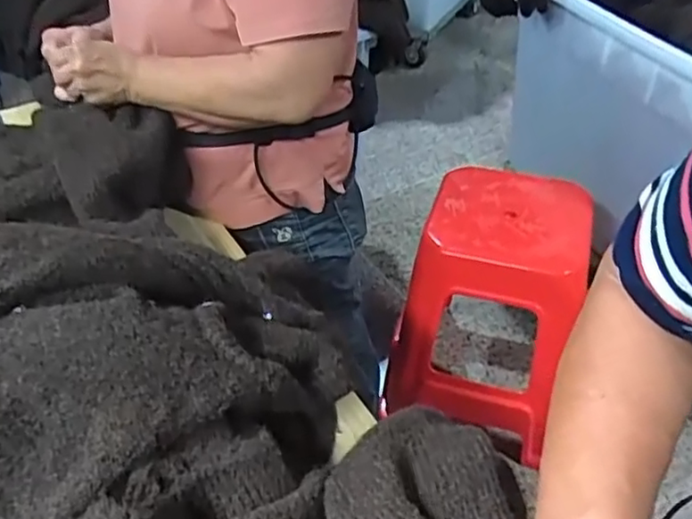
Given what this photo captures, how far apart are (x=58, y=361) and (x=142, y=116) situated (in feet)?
1.180

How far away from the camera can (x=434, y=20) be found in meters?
2.698

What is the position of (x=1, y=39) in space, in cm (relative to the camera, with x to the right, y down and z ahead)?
(-68.7, -43.8, 129.3)

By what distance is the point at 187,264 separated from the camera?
0.631 meters

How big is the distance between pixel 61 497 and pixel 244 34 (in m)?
0.491

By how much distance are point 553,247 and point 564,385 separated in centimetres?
86.4

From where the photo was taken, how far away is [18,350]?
0.486m

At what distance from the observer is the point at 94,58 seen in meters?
0.712

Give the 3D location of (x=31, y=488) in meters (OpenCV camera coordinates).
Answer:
(-0.218, 0.159, 0.451)

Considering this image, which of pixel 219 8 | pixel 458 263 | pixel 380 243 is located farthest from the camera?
pixel 380 243

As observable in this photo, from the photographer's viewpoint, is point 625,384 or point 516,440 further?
point 516,440

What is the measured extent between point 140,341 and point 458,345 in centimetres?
121.7

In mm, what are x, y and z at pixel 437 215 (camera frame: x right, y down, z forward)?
(178, -86, 1264)

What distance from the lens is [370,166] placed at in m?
2.192

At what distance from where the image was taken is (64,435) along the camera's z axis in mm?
461

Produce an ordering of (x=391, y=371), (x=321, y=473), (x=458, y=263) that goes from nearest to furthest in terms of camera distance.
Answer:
(x=321, y=473), (x=458, y=263), (x=391, y=371)

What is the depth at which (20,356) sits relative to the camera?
48.4cm

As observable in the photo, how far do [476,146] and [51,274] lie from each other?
2.064 meters

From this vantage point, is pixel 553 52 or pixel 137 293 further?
pixel 553 52

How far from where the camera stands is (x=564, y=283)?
3.818 ft

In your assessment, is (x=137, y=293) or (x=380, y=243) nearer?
(x=137, y=293)

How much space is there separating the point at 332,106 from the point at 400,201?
1300 mm

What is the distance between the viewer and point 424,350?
4.233ft
